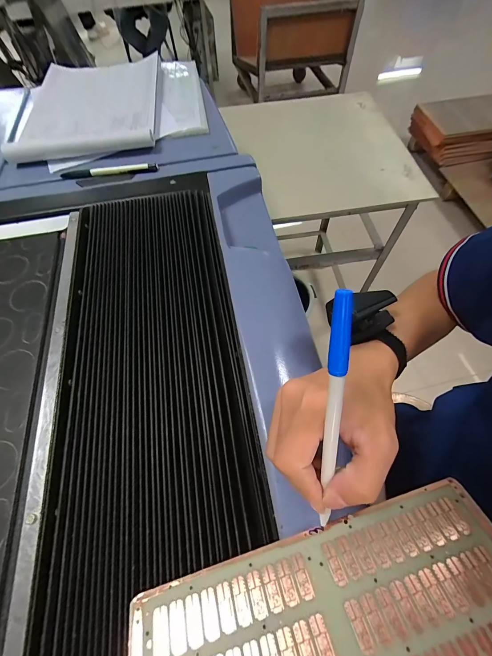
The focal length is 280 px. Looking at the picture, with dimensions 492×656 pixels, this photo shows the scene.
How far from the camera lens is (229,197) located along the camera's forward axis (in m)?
0.392

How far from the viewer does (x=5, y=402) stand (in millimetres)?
262

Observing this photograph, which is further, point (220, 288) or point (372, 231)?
point (372, 231)

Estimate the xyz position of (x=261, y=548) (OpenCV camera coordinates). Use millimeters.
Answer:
(11, 161, 202)

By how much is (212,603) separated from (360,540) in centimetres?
11.0

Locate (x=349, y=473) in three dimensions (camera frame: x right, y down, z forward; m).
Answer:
(0.065, 0.092, 0.175)

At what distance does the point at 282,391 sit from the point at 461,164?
2.284 meters

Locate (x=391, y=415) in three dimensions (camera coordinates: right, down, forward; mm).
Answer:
(105, 63, 201)

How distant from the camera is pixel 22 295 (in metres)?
0.318

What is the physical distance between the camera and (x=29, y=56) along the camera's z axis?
1780 millimetres

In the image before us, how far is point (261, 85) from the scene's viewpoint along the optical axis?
189.6 cm

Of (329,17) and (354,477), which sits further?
(329,17)

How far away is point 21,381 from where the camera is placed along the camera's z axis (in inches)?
10.73

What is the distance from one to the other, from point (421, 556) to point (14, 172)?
2.120 feet

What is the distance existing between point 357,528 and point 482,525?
87mm

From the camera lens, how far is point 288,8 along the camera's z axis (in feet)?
6.022

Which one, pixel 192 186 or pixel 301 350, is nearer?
pixel 301 350

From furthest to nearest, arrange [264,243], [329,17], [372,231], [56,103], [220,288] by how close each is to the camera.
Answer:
[329,17] → [372,231] → [56,103] → [264,243] → [220,288]

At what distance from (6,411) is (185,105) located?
53.0 centimetres

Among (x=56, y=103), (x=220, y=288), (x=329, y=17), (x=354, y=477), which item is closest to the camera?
(x=354, y=477)

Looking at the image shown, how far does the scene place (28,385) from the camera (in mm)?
271

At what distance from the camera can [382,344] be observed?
0.248 m

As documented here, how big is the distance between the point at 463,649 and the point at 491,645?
0.016 m
